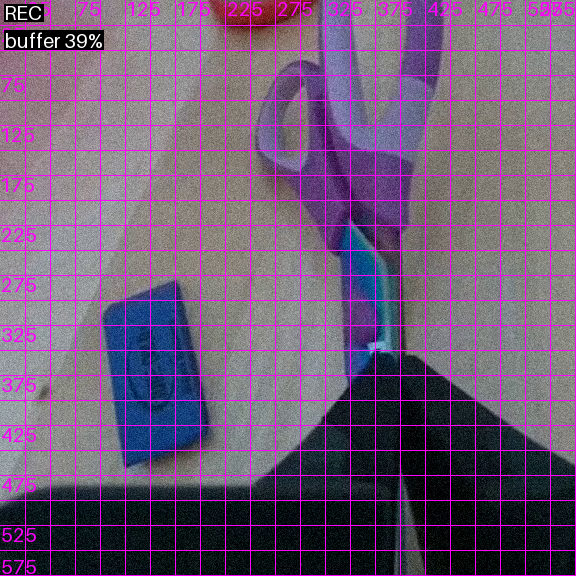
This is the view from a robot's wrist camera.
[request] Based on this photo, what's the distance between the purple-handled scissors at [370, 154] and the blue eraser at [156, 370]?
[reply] Somewhere around 76 mm.
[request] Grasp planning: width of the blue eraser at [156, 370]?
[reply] Probably around 22 mm.
